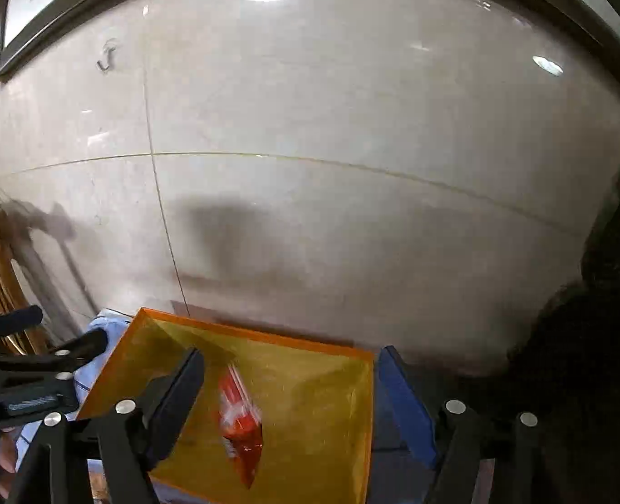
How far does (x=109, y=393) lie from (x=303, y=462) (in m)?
0.267

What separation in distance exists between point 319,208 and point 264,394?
0.277 m

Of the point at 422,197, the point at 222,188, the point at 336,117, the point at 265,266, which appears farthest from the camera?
the point at 265,266

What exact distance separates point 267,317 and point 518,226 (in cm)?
34.1

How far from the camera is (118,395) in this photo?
270 mm

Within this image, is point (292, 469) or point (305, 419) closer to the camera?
point (292, 469)

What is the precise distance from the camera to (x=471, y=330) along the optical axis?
0.336 meters

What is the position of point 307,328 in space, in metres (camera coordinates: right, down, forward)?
(-0.003, 0.106, 0.383)

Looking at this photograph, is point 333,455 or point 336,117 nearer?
point 336,117

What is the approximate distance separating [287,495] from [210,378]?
8.38 inches

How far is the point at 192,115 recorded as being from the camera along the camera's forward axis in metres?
0.238

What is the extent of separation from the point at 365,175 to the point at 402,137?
5.0cm

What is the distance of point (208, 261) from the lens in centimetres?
34.5

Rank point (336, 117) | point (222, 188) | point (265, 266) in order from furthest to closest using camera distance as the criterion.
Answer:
point (265, 266) > point (222, 188) > point (336, 117)

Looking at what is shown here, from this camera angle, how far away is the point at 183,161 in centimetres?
26.9

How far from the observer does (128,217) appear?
1.063 ft

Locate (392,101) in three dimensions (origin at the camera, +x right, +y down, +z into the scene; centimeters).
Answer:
(7.1, -12.8, 20.8)

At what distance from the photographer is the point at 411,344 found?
1.214 feet

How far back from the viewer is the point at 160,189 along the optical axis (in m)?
0.293

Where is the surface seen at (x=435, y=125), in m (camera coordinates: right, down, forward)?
(0.111, -0.112, 0.211)

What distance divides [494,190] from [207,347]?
41.9 cm

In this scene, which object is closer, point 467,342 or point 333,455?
point 333,455

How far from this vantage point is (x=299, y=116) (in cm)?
22.9
